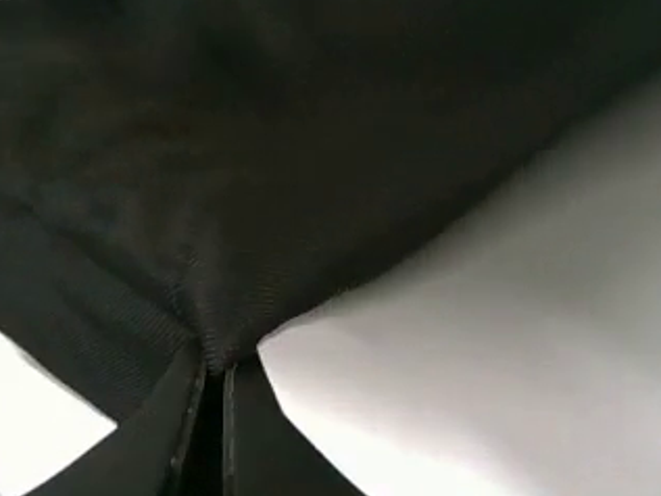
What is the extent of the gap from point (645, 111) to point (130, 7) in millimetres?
269

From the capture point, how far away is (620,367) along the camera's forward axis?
12.41 inches

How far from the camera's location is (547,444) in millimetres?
332

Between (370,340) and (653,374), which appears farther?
(370,340)

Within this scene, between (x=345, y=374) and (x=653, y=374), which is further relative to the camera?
(x=345, y=374)

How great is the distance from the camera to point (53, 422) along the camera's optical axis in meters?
0.544

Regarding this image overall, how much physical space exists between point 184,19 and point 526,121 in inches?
7.60

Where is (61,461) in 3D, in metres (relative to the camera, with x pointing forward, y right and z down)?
(0.539, -0.183, 0.145)

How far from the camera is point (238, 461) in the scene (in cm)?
8.9

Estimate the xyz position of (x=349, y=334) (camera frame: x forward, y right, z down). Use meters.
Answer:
(0.392, 0.008, 0.041)

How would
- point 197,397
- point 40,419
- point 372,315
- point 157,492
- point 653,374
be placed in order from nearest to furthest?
point 157,492 < point 197,397 < point 653,374 < point 372,315 < point 40,419

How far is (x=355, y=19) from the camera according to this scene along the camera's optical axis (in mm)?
365

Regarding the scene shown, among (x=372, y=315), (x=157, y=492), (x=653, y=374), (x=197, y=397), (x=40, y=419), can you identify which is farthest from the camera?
(x=40, y=419)

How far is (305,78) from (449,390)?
0.153 metres

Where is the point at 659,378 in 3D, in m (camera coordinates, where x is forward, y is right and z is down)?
(0.306, 0.119, 0.047)

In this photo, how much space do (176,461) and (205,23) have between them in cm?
35.3

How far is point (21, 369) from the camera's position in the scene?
56.9 cm

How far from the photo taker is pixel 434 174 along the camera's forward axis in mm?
320

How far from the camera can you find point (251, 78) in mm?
388

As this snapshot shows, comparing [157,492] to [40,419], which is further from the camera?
[40,419]

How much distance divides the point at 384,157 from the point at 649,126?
3.84 inches

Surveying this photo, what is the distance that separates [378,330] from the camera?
38.2 centimetres

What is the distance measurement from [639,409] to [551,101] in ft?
0.390
